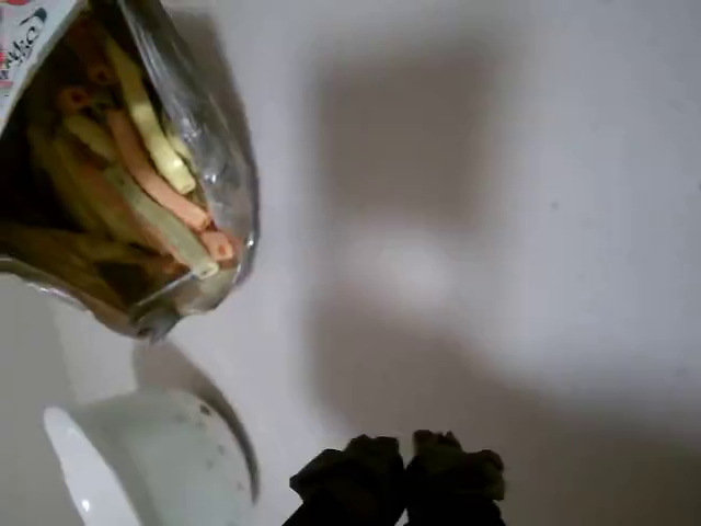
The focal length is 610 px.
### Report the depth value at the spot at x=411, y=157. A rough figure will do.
15 cm

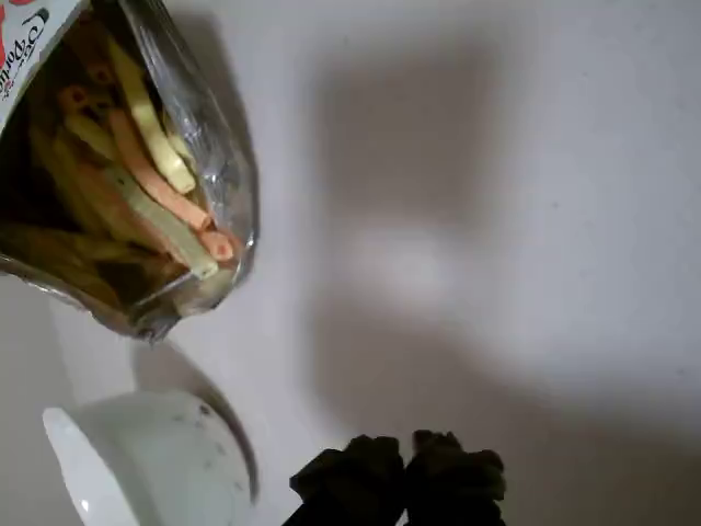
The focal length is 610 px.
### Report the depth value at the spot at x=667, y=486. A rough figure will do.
13 cm

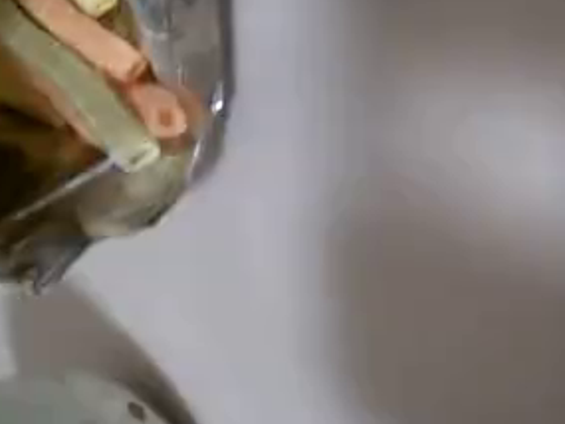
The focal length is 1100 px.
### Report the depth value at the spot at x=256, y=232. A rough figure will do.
21 cm

